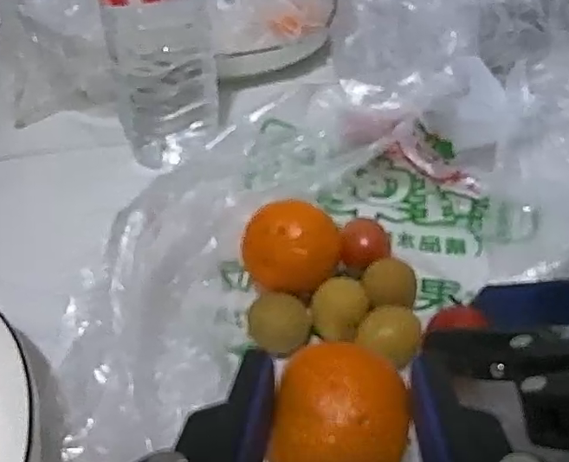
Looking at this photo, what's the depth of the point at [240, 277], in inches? 9.9 inches
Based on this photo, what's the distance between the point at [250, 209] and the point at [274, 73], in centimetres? 20.6 centimetres
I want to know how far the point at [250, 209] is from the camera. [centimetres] 26.8 centimetres
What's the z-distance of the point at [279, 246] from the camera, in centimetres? 22.1 centimetres
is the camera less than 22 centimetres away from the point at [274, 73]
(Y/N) N
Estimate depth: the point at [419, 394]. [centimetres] 10.4 centimetres
